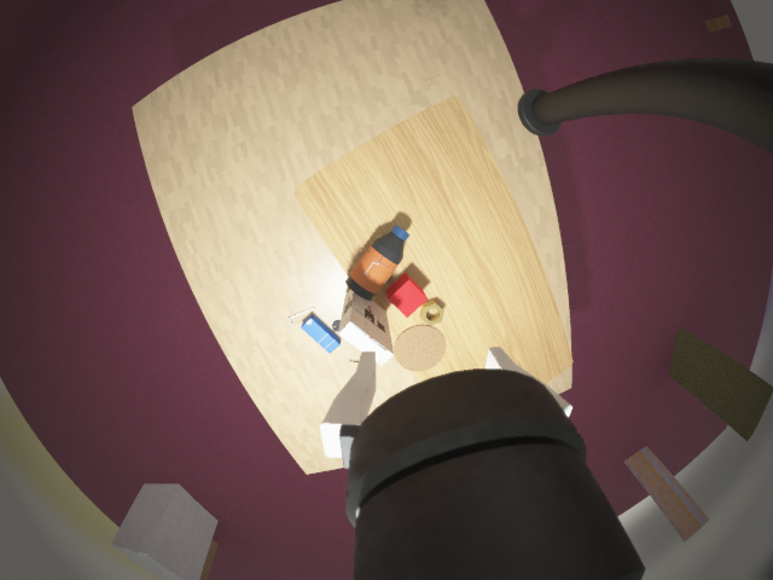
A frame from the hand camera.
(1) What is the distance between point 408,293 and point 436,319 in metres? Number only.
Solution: 0.09
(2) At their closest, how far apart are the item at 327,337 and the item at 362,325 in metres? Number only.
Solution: 0.07
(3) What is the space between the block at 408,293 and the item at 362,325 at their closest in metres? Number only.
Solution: 0.03
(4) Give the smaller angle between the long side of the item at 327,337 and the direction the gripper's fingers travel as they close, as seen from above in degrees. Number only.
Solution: 48
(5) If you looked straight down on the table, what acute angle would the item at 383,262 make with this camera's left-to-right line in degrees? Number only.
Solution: 55
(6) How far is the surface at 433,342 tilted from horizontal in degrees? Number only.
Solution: 0
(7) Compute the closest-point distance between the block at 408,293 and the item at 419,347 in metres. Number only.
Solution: 0.04
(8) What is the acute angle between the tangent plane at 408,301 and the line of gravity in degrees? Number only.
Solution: 90
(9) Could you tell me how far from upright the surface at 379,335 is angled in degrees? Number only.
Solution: 1
